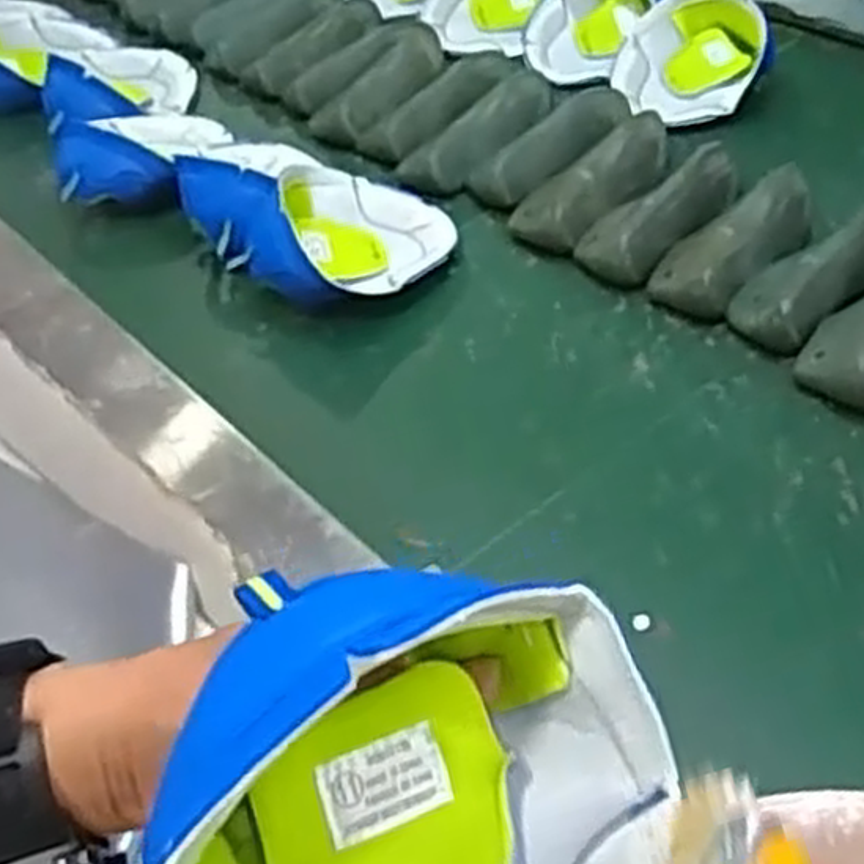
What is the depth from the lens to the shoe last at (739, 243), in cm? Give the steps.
Opposite edges: (653, 303), (799, 170)
True size across the line of sight ≈ 16.6 cm
Size in pixels = sqrt((799 - 653)^2 + (303 - 170)^2) = 197 px
Focal length ≈ 1150 px
Distance from the camera = focal length * true size / size in pixels = 1150 * 16.6 / 197 = 96.9 cm
